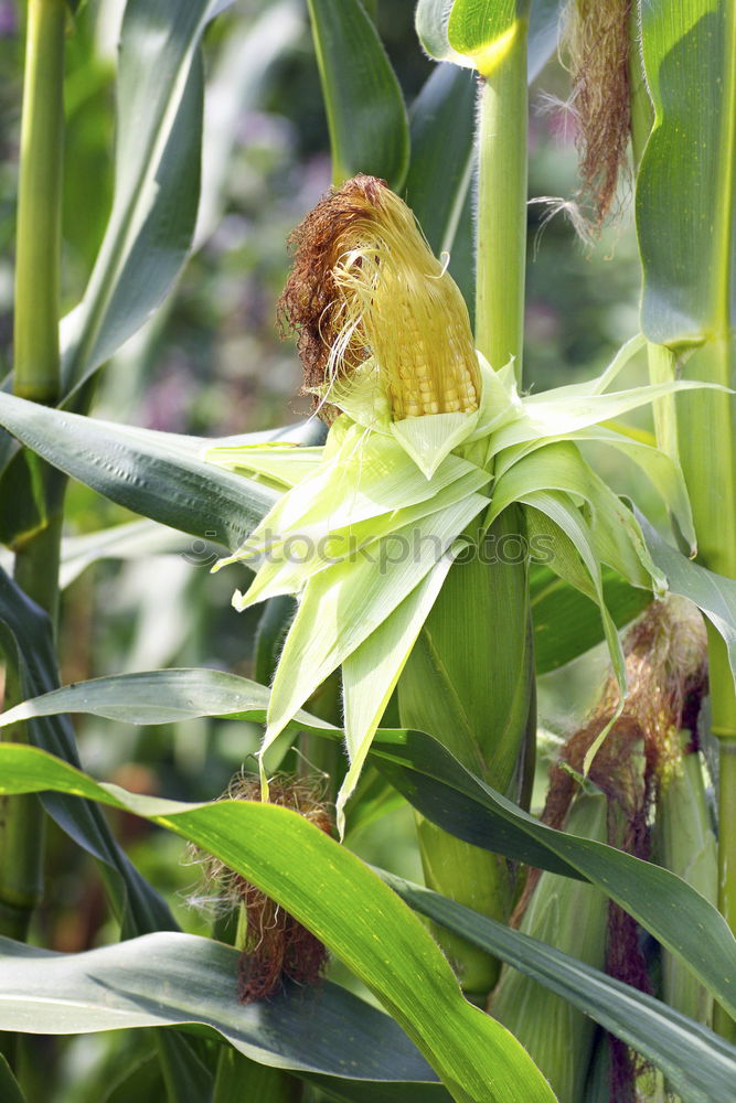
Depth reading at the corn leaf at x=356, y=604?
0.572 metres
What's the camera depth reading for the corn cob?
0.601 metres
